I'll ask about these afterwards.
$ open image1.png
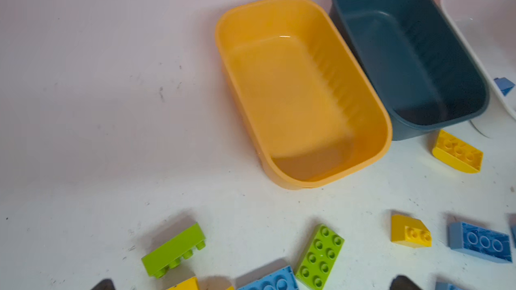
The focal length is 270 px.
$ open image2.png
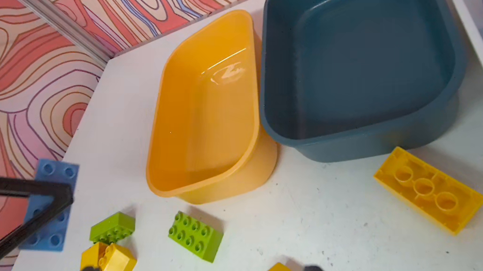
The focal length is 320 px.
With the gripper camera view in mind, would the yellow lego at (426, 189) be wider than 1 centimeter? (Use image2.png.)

Yes.

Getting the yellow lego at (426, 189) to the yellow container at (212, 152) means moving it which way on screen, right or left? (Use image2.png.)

Left.

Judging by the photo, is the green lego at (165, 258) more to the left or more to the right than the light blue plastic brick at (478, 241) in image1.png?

Left.

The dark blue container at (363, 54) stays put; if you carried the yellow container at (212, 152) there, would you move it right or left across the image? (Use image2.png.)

Right.

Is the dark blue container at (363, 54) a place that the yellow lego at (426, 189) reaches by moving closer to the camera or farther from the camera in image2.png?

Farther.

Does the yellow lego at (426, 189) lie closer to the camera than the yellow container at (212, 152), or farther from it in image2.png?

Closer.

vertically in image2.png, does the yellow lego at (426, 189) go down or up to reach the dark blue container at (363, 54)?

Up.

